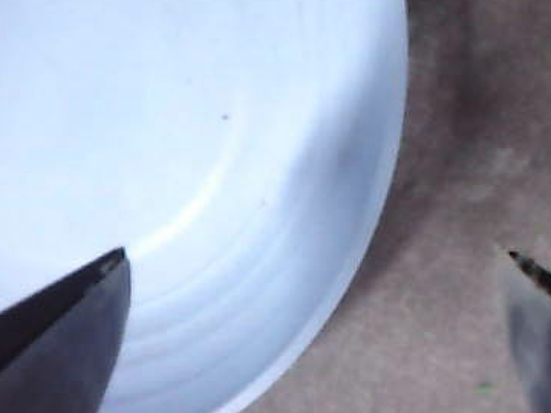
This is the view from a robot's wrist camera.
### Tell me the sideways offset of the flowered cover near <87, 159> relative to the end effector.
flowered cover not visible

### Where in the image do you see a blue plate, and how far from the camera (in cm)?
<54, 74>, 18.3 cm

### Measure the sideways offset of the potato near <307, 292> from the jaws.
potato not visible

